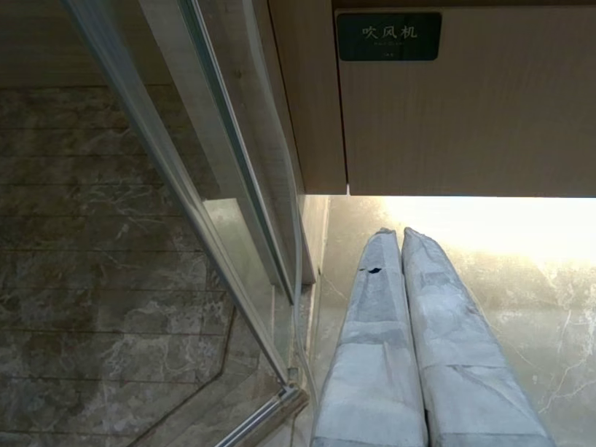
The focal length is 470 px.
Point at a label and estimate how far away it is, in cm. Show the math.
Location: (388, 36)
Endpoints: (337, 37), (439, 36)
Apparent size = sqrt((439 - 337)^2 + (37 - 36)^2) = 102 px
Real size ≈ 9.4 cm
Depth = focal length * real size / apparent size = 470 * 9.4 / 102 = 43.3 cm
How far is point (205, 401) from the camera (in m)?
0.647
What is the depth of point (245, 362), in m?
0.676
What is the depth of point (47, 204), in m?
0.831
